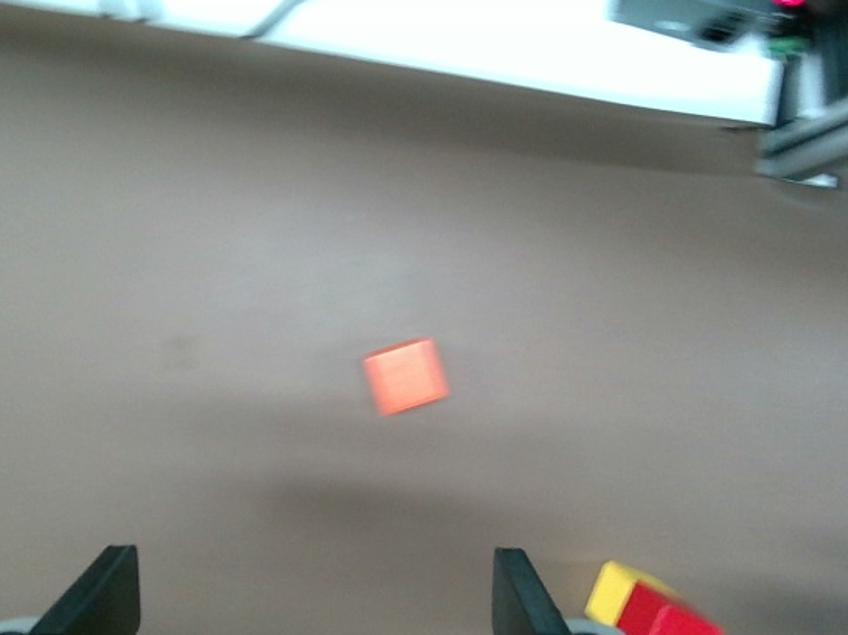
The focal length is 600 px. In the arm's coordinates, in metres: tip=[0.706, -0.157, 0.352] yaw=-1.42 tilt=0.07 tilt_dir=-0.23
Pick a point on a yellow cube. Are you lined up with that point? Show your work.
Yellow cube: pixel (615, 582)
Going straight down, the gripper lands at: (334, 396)
Gap right in the image: about 0.238 m
Gap up in the image: about -0.163 m
Image right, in the arm's axes = (cos(yaw), sin(yaw)) = (cos(-1.42), sin(-1.42)) = (0.150, -0.989)
Image up, in the arm's axes = (-sin(yaw), cos(yaw)) = (0.989, 0.150)
Move = gap right * image right + gap up * image up = 0.238 * (0.150, -0.989) + (-0.163) * (0.989, 0.150) = (-0.126, -0.260) m
Target = tip + move = (0.706, -0.157) + (-0.126, -0.260) = (0.580, -0.417) m
Length of the move = sqrt((-0.126)^2 + (-0.260)^2) = 0.289 m
Lined up (within 0.02 m)? 0.289 >= 0.02, so no
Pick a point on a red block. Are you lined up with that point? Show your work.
Red block: pixel (670, 634)
Going straight down, the gripper lands at: (334, 396)
Gap right in the image: about 0.249 m
Gap up in the image: about -0.172 m
Image right, in the arm's axes = (cos(yaw), sin(yaw)) = (cos(-1.42), sin(-1.42)) = (0.150, -0.989)
Image up, in the arm's axes = (-sin(yaw), cos(yaw)) = (0.989, 0.150)
Move = gap right * image right + gap up * image up = 0.249 * (0.150, -0.989) + (-0.172) * (0.989, 0.150) = (-0.133, -0.272) m
Target = tip + move = (0.706, -0.157) + (-0.133, -0.272) = (0.573, -0.429) m
Length of the move = sqrt((-0.133)^2 + (-0.272)^2) = 0.303 m
Lined up (within 0.02 m)? 0.303 >= 0.02, so no
